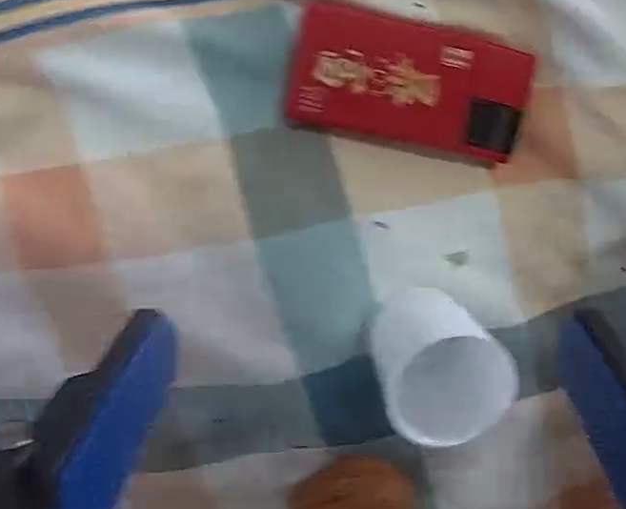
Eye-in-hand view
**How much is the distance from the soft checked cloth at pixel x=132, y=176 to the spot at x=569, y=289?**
around 0.138 m

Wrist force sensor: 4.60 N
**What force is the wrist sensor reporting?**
The wrist sensor is reporting a force of 4.60 N.

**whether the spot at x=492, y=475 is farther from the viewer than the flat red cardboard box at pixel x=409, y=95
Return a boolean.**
true

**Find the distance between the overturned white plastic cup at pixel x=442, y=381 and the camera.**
around 0.138 m

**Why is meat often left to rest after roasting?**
Resting lets the juices settle back through the meat, so less runs out when it is carved.

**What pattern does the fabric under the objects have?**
Multicoloured checks

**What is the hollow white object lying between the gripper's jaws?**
It looks like a white cup lying on its side.

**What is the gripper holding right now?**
Nothing

